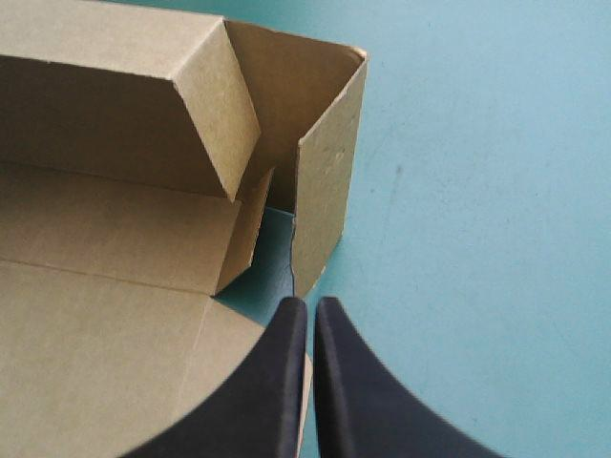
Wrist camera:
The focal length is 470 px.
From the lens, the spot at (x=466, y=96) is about 523 millimetres away.
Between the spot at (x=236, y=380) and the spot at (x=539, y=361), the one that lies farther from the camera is the spot at (x=539, y=361).
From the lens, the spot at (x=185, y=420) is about 67 millimetres away.
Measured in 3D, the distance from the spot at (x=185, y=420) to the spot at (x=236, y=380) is 15 millimetres.
